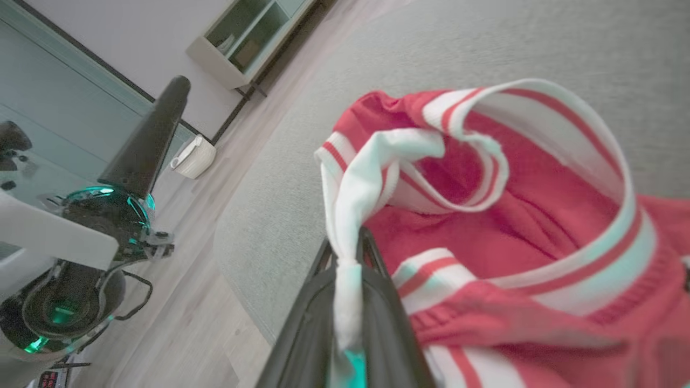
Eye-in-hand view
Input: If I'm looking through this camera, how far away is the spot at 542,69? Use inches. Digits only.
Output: 7.0
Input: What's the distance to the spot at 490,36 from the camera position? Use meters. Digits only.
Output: 0.231
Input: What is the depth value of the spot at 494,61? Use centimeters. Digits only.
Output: 21.1
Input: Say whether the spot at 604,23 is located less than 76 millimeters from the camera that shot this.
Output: No
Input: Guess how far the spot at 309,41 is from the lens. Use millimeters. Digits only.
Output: 2091
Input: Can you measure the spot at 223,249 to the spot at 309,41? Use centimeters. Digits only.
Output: 222.7
